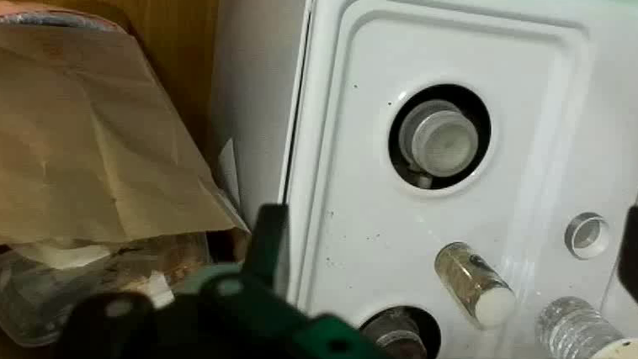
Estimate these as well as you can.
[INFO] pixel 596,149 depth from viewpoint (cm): 58
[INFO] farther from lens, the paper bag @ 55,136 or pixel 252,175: pixel 252,175
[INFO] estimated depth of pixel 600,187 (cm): 59
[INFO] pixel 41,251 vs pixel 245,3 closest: pixel 41,251
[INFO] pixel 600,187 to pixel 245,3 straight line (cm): 56
